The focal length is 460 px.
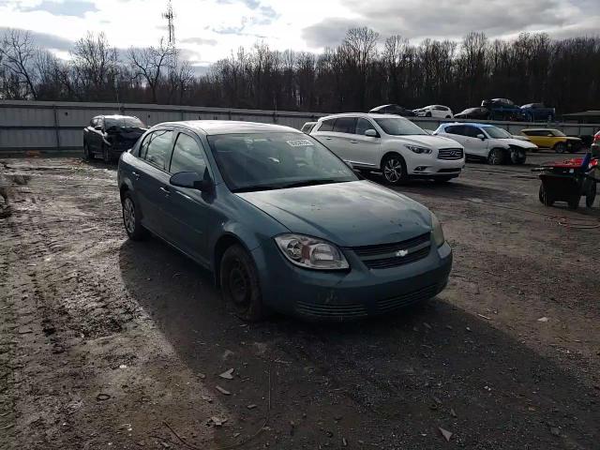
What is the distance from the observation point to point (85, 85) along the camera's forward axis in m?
56.8

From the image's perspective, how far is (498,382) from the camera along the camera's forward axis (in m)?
3.02

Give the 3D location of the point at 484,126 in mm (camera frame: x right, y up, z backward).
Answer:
(8242, 4425, -20516)

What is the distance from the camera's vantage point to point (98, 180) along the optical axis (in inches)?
488

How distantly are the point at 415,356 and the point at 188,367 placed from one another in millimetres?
1605

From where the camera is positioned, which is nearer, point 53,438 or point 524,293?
point 53,438

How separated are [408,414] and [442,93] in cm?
7913

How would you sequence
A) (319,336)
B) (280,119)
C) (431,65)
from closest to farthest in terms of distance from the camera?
(319,336) → (280,119) → (431,65)

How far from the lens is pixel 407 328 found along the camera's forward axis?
370cm

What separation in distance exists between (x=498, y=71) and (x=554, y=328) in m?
83.6

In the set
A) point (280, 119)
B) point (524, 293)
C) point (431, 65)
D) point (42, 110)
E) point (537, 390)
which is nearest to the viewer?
point (537, 390)

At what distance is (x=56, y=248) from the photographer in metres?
5.96

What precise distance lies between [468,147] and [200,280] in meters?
17.8

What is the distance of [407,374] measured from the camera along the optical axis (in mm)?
3072

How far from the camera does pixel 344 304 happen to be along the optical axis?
3268 mm

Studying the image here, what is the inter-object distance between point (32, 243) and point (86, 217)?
61.0 inches

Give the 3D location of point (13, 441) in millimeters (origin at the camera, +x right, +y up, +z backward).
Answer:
(-1532, -1156, -2453)

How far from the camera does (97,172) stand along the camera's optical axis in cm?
1412

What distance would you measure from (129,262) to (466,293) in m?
3.77

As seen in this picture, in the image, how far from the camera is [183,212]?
14.8 ft

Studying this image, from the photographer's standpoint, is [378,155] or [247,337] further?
[378,155]

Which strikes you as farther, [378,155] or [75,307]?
[378,155]

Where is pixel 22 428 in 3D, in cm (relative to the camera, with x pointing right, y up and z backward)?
(-154, -114, -255)
